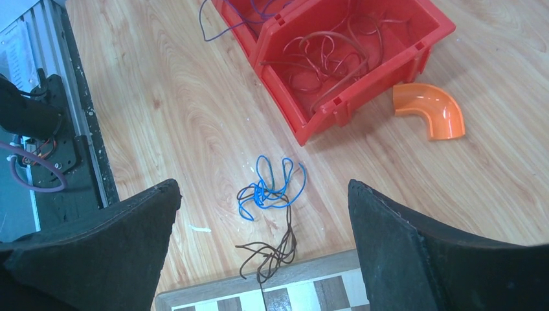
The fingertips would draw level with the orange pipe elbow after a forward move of 6.3 inches.
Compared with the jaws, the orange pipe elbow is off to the right.
